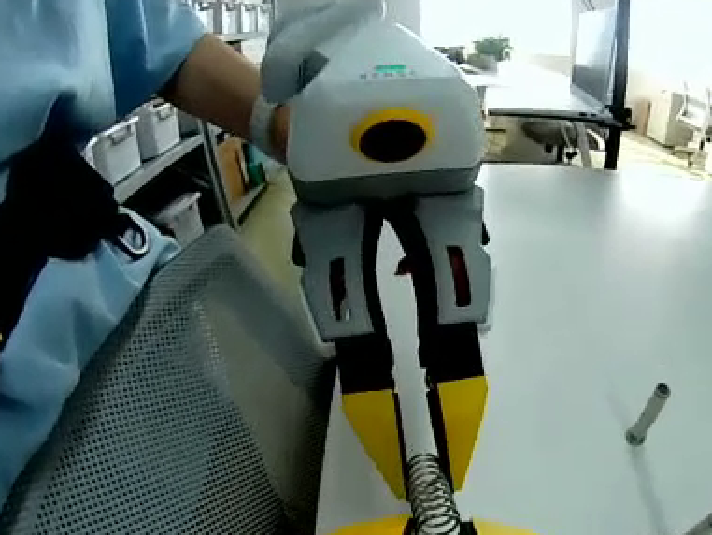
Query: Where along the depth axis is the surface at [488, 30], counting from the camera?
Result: 3426mm
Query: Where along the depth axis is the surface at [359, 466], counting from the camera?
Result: 250mm
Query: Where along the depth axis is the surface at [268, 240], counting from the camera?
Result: 2419mm
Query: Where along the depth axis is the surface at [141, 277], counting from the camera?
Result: 223mm
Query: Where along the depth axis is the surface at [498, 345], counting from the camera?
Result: 325mm
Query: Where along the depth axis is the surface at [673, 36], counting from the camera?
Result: 2704mm
